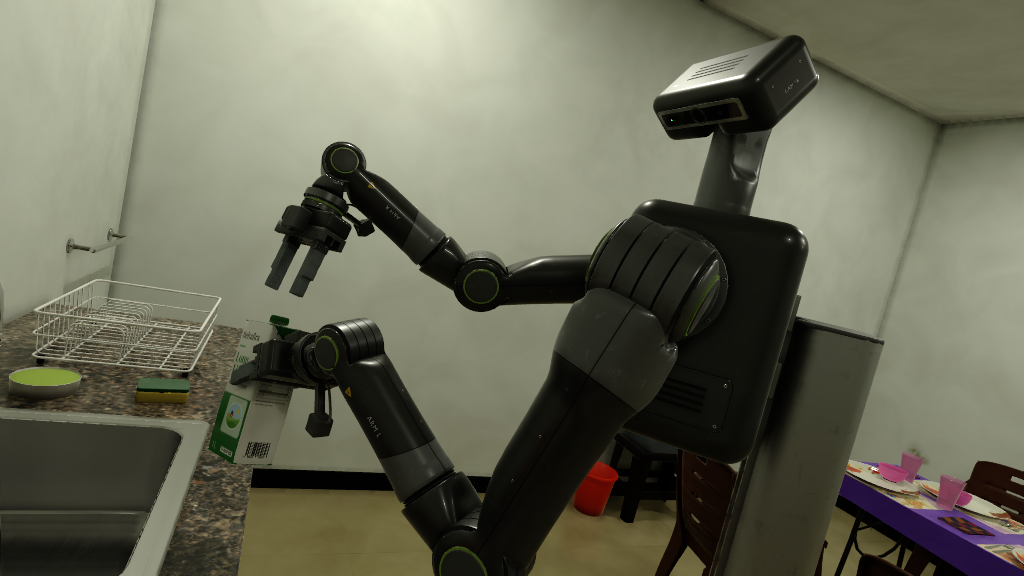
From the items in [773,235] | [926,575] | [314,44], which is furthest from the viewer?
[926,575]

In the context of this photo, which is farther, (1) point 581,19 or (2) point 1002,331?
(2) point 1002,331

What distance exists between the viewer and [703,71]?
67.9cm

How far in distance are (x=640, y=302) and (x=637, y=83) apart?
2726mm

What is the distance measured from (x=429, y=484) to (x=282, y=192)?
6.798 ft

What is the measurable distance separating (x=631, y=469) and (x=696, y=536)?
93.9 centimetres

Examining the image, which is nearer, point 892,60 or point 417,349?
point 417,349

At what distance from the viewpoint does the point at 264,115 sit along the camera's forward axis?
2.26 metres

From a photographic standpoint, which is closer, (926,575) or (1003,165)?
(926,575)

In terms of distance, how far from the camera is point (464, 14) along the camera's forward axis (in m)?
2.49

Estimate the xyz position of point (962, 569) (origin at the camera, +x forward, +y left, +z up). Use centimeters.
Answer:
(191.7, -160.9, -100.6)

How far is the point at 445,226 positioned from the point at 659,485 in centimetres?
216.3

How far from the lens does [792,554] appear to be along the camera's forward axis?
61.2 centimetres

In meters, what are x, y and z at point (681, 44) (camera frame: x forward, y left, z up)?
(2.943, -0.930, 1.336)

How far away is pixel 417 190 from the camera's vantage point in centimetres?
255.4

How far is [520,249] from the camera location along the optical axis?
110.50 inches

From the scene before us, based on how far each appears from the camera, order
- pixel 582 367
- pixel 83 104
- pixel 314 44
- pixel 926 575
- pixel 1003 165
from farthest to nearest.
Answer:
pixel 1003 165 → pixel 926 575 → pixel 314 44 → pixel 83 104 → pixel 582 367

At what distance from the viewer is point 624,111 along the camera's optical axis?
2887mm

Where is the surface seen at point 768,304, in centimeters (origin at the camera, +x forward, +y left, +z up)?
(54.8, -26.2, -1.7)

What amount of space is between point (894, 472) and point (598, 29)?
2501 mm

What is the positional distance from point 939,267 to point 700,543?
296.3cm

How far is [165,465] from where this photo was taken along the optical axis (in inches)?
40.79

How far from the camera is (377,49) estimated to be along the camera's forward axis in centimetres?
237.8
